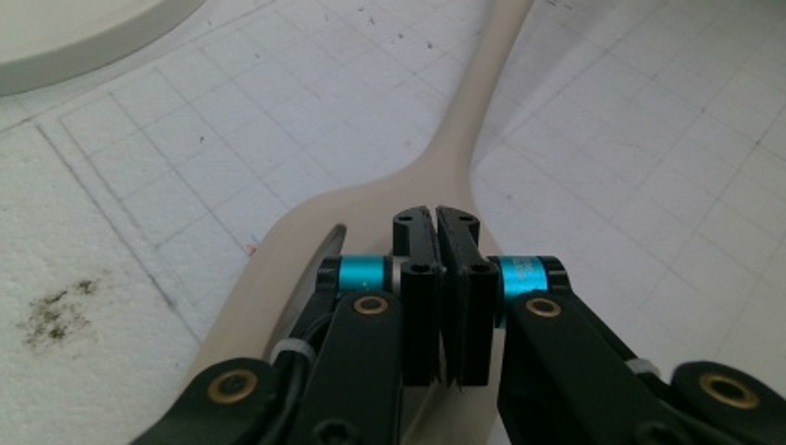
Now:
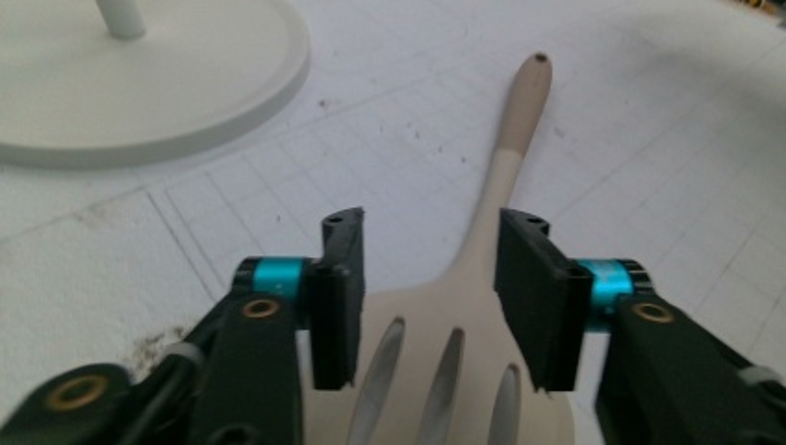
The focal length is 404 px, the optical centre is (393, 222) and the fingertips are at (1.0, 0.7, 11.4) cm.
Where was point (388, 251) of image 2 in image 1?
[338, 163]
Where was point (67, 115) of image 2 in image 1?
out of view
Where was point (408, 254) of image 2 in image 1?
[363, 165]
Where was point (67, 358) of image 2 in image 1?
out of view
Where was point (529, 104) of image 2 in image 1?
out of view
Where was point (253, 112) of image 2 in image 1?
[160, 10]
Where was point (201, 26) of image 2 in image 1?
out of view
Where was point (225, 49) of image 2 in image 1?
out of view
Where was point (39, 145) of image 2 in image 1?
out of view
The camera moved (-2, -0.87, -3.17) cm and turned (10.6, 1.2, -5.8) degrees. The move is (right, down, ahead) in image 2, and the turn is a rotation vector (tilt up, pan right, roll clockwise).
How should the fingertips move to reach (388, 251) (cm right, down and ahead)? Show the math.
Same point in image 1: (338, 163)
Lens distortion: small
Without the rotation = (338, 163) rotated by (-10.6, -1.2, 5.8) degrees = (332, 232)
Shift in x = 332 - 388 = -56 px
Pixels from centre = 332 - 393 = -61 px
Depth = (focal length * move right - pixels from centre * move ahead) / shift = (404 * (-2) - (-61) * (-3.17)) / (-56) = (-808 - 193.37) / (-56) = -1001.37 / (-56) = 17.9 cm
Right of the camera = (x - centre x) * depth / focal length = (388 - 393) * 17.9 / 404 = -0.2 cm
Down from the camera = (y - centre y) * depth / focal length = (251 - 222) * 17.9 / 404 = 1.3 cm
Offset = (right, down, depth) - fingertips = (-0.2, 1.3, 17.9) - (1.0, 0.7, 11.4) = (-1.2, 0.6, 6.5) cm
Between the fingers? no
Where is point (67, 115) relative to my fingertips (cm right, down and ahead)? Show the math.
Same point in image 1: out of view, so can't triangulate
Estimated depth ~ 19.1 cm
Right of the camera ~ -15.6 cm
Down from the camera ~ -5.1 cm
Offset = (right, down, depth) - fingertips = (-15.6, -5.1, 19.1) - (1.0, 0.7, 11.4) = (-16.6, -5.8, 7.7) cm
Between the fingers? no
